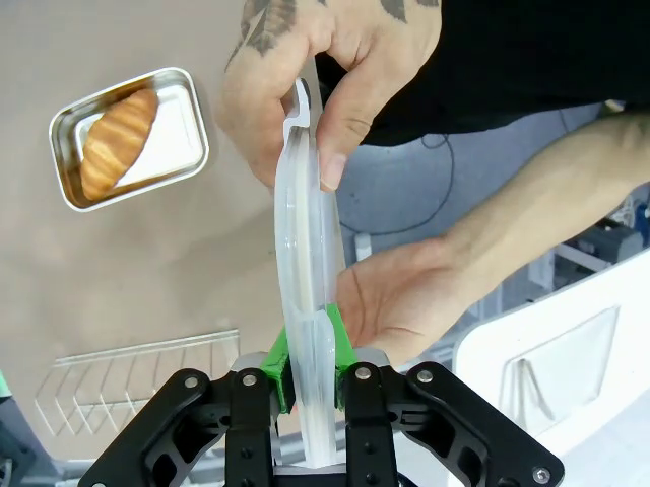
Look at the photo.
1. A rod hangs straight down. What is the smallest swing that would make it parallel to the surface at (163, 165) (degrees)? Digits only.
89
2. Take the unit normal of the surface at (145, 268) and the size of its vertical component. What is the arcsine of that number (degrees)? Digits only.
90
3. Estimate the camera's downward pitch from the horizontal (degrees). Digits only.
72
